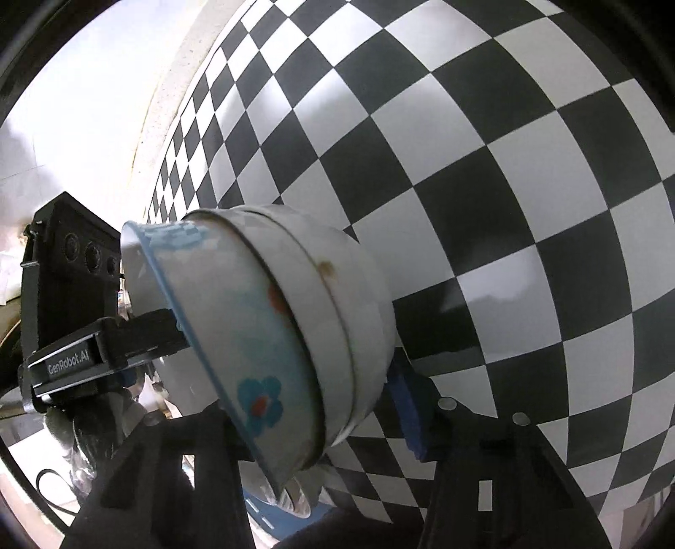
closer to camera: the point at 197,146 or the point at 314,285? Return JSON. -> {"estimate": "point at 314,285"}
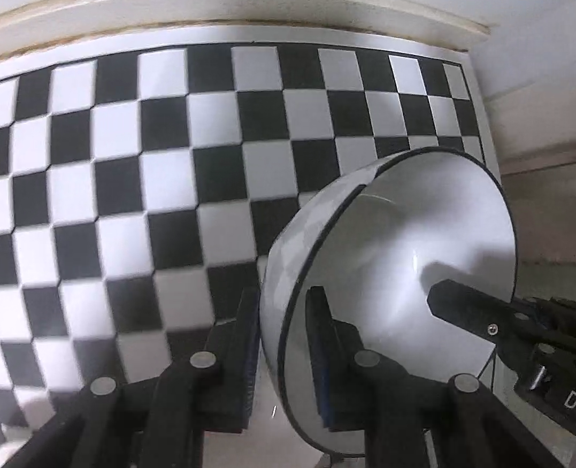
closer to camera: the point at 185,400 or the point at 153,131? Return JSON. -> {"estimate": "point at 185,400"}
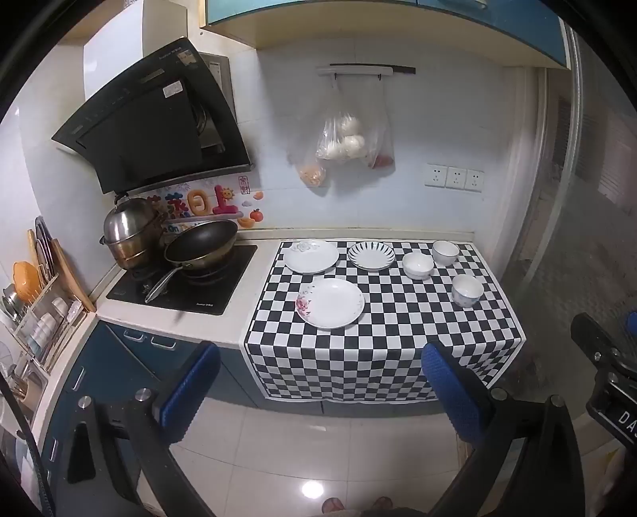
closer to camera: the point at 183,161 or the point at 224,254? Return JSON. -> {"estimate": "point at 183,161"}
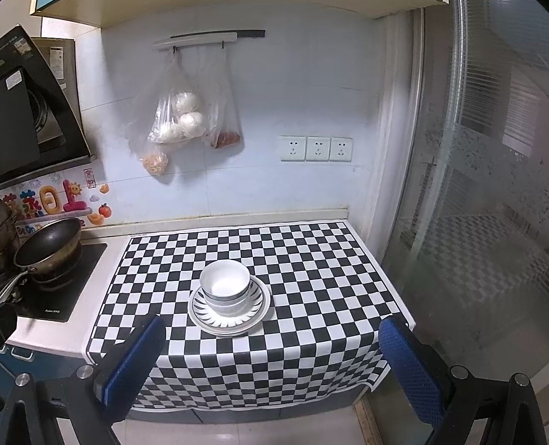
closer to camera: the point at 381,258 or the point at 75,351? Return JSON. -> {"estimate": "point at 75,351"}
